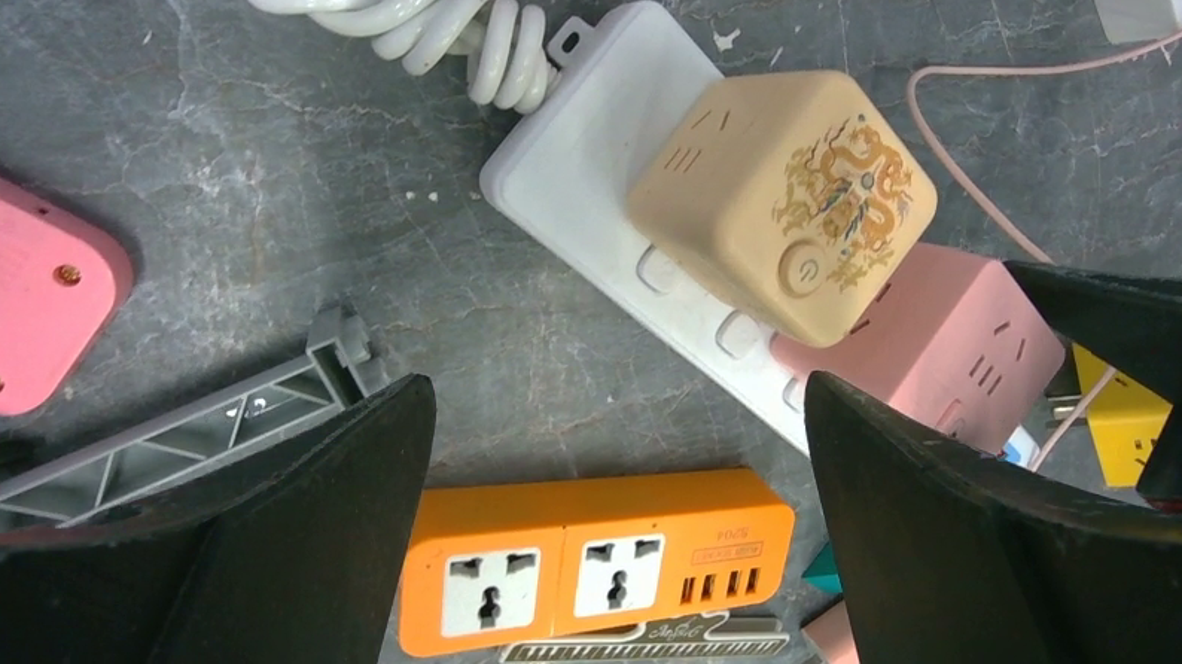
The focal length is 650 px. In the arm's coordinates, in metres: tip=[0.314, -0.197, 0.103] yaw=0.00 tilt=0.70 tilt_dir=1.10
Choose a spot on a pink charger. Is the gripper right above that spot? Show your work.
Pink charger: pixel (55, 262)
Where the gripper would land: (525, 297)
Error right in the image ~ -0.127 m
Error up in the image ~ 0.026 m
Image right, in the arm's axes = (cos(yaw), sin(yaw)) = (cos(0.00), sin(0.00)) = (1.000, 0.000)
Image up, in the arm's axes = (-sin(yaw), cos(yaw)) = (0.000, 1.000)
Move = error right * image right + error up * image up = -0.127 * (1.000, 0.000) + 0.026 * (0.000, 1.000) = (-0.127, 0.026) m
New position = tip + move = (0.314, -0.197) + (-0.127, 0.026) = (0.187, -0.171) m
Length of the move = sqrt((-0.127)**2 + 0.026**2) = 0.130 m
Lined up (within 0.02 m)? 0.130 >= 0.02, so no
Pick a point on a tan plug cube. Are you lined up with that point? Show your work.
Tan plug cube: pixel (783, 198)
Where the gripper would land: (525, 297)
Error right in the image ~ 0.045 m
Error up in the image ~ 0.042 m
Image right, in the arm's axes = (cos(yaw), sin(yaw)) = (cos(0.00), sin(0.00)) = (1.000, 0.000)
Image up, in the arm's axes = (-sin(yaw), cos(yaw)) = (0.000, 1.000)
Move = error right * image right + error up * image up = 0.045 * (1.000, 0.000) + 0.042 * (0.000, 1.000) = (0.045, 0.042) m
New position = tip + move = (0.314, -0.197) + (0.045, 0.042) = (0.359, -0.155) m
Length of the move = sqrt(0.045**2 + 0.042**2) = 0.062 m
Lined up (within 0.02 m)? 0.062 >= 0.02, so no
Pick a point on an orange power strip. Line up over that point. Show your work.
Orange power strip: pixel (542, 560)
Where the gripper would land: (525, 297)
Error right in the image ~ -0.004 m
Error up in the image ~ -0.091 m
Image right, in the arm's axes = (cos(yaw), sin(yaw)) = (cos(0.00), sin(0.00)) = (1.000, 0.000)
Image up, in the arm's axes = (-sin(yaw), cos(yaw)) = (0.000, 1.000)
Move = error right * image right + error up * image up = -0.004 * (1.000, 0.000) + (-0.091) * (0.000, 1.000) = (-0.004, -0.091) m
New position = tip + move = (0.314, -0.197) + (-0.004, -0.091) = (0.310, -0.288) m
Length of the move = sqrt((-0.004)**2 + (-0.091)**2) = 0.091 m
Lined up already (within 0.02 m)? 0.091 >= 0.02, so no
